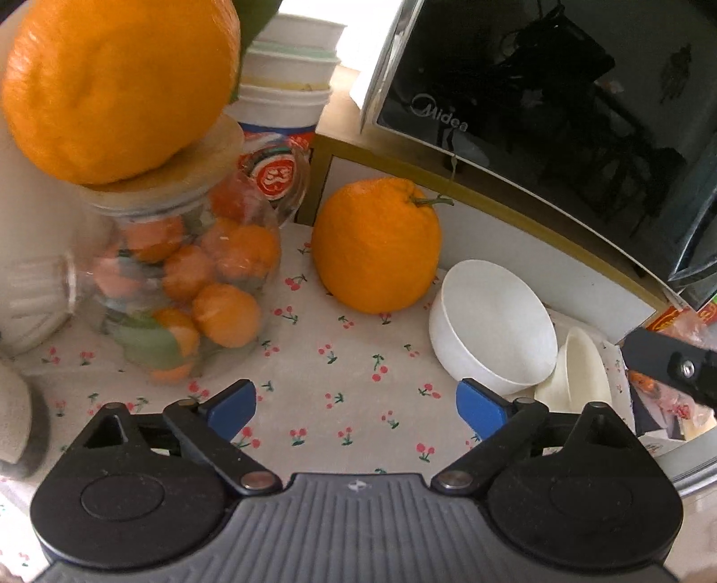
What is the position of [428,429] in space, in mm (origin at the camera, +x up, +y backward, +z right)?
(-86, -215, 50)

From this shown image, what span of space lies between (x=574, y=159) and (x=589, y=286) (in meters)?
0.200

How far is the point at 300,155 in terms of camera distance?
0.704 feet

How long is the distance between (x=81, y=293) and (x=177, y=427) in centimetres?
10.5

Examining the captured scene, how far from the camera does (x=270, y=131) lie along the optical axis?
183mm

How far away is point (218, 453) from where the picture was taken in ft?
0.220

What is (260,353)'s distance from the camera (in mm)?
208

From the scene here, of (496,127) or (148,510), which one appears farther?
(496,127)

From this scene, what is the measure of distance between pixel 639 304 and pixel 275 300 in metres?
0.447

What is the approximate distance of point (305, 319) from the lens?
0.766ft

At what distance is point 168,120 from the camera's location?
7.9cm

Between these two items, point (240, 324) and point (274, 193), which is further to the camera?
point (274, 193)

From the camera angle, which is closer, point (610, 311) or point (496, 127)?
point (496, 127)

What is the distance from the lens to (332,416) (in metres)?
0.201

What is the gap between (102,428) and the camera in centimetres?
7.0

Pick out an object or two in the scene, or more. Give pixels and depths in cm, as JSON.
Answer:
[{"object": "cherry-print cloth", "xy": [341, 359], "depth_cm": 22.5}]

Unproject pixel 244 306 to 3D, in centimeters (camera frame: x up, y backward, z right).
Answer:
(-0.1, -18.5, -6.4)

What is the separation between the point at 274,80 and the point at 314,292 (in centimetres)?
15.2
